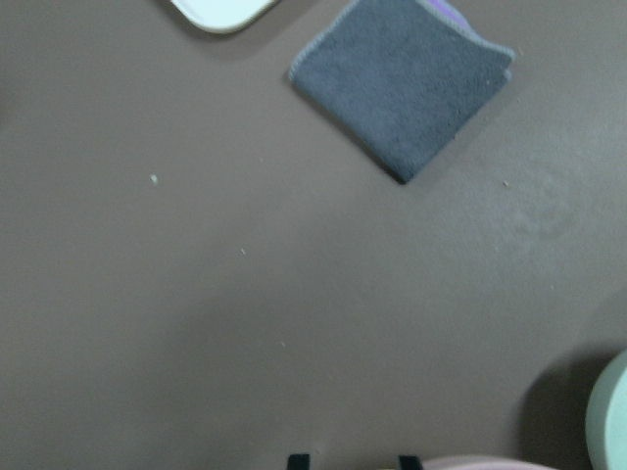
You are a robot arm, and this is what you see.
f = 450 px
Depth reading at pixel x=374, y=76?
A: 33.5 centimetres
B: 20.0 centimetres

A: 33.5 centimetres

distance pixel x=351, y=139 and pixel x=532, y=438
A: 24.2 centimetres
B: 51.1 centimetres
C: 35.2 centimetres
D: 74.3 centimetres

A: 24.2 centimetres

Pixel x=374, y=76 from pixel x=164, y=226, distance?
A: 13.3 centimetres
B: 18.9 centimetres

B: 18.9 centimetres

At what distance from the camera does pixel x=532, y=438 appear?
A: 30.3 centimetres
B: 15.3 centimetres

A: 30.3 centimetres

